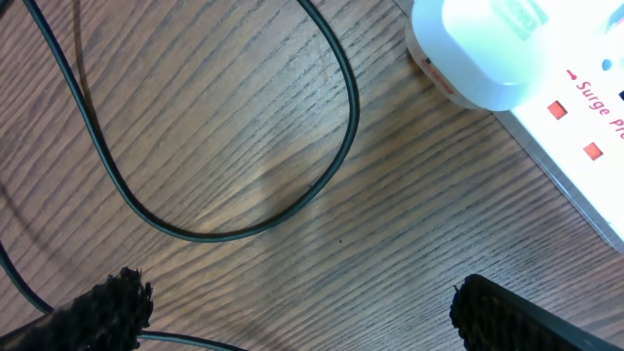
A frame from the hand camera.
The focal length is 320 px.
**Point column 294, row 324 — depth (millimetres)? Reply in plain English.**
It's 196 mm away.

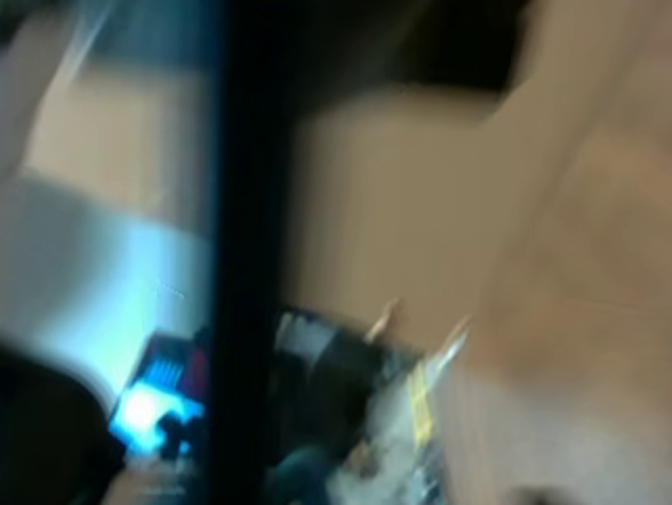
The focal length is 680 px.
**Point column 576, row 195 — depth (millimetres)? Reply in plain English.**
It's 778 mm away.

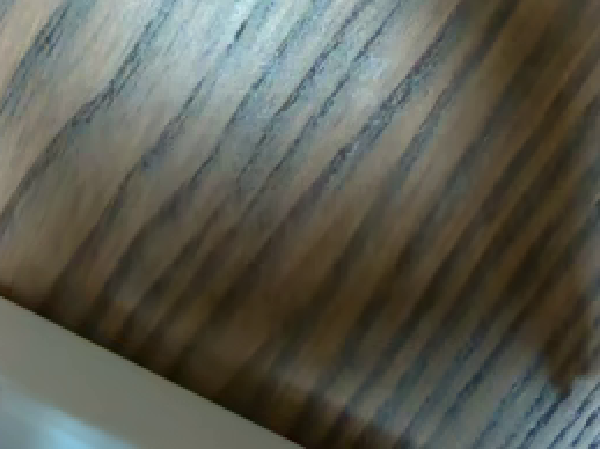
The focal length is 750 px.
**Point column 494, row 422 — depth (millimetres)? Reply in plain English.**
It's 117 mm away.

